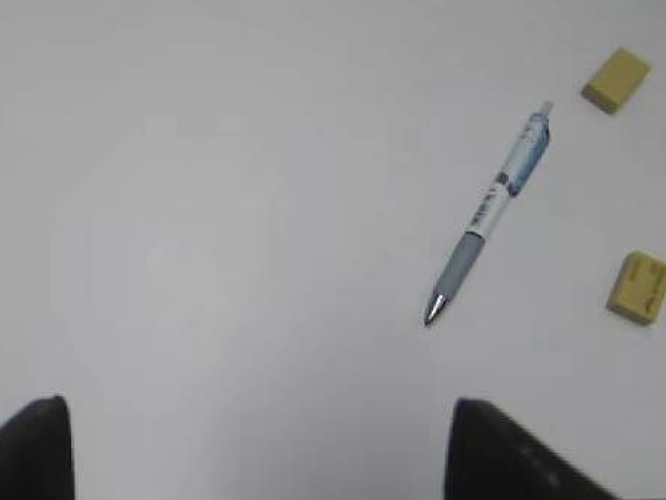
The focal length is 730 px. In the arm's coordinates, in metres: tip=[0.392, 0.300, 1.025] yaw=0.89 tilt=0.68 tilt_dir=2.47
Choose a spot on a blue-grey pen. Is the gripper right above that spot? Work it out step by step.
Blue-grey pen: pixel (528, 149)
Going straight down, the gripper lands at: (251, 474)
Error right in the image ≈ 0.151 m
Error up in the image ≈ 0.173 m
Image right, in the arm's axes = (cos(yaw), sin(yaw)) = (cos(0.89), sin(0.89)) = (0.629, 0.777)
Image up, in the arm's axes = (-sin(yaw), cos(yaw)) = (-0.777, 0.629)
Move = error right · image right + error up · image up = 0.151 · (0.629, 0.777) + 0.173 · (-0.777, 0.629) = (-0.039, 0.226) m
New position = tip + move = (0.392, 0.300) + (-0.039, 0.226) = (0.353, 0.526) m
Distance to move = √((-0.039)² + 0.226²) = 0.229 m
Lined up (within 0.02 m)? 0.229 ≥ 0.02, so no
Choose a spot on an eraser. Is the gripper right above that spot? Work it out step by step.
Eraser: pixel (644, 281)
Going straight down, the gripper lands at: (251, 474)
Error right in the image ≈ 0.201 m
Error up in the image ≈ 0.097 m
Image right, in the arm's axes = (cos(yaw), sin(yaw)) = (cos(0.89), sin(0.89)) = (0.629, 0.777)
Image up, in the arm's axes = (-sin(yaw), cos(yaw)) = (-0.777, 0.629)
Move = error right · image right + error up · image up = 0.201 · (0.629, 0.777) + 0.097 · (-0.777, 0.629) = (0.051, 0.217) m
New position = tip + move = (0.392, 0.300) + (0.051, 0.217) = (0.443, 0.517) m
Distance to move = √(0.051² + 0.217²) = 0.223 m
Lined up (within 0.02 m)? 0.223 ≥ 0.02, so no
